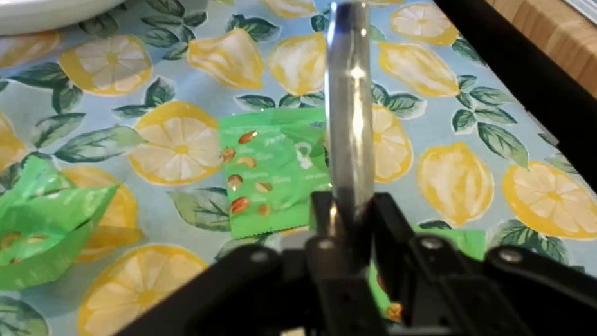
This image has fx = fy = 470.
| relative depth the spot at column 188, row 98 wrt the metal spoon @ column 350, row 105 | 21.4 cm. |
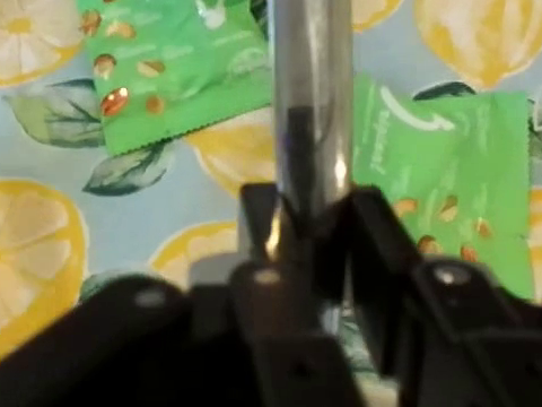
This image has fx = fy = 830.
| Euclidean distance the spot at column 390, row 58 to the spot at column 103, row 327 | 28.9 cm. |
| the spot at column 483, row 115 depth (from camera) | 35.1 cm. |
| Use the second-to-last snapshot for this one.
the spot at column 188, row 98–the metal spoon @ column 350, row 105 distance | 24.2 cm. |
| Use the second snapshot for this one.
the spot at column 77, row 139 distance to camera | 34.9 cm. |
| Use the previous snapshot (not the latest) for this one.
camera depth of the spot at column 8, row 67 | 36.1 cm. |
